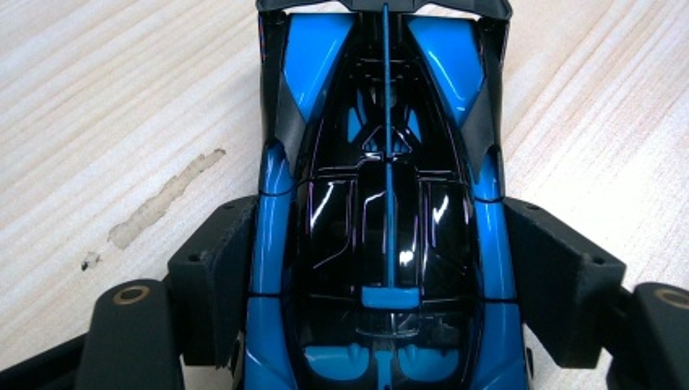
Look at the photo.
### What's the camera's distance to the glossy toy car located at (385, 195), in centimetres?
6.9

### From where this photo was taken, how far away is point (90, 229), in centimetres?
11.4

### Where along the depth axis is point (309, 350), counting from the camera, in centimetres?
6.7

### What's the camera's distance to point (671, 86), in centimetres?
12.3

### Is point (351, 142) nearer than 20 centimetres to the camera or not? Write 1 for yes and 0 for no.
1

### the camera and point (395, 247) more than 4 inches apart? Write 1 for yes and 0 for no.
0

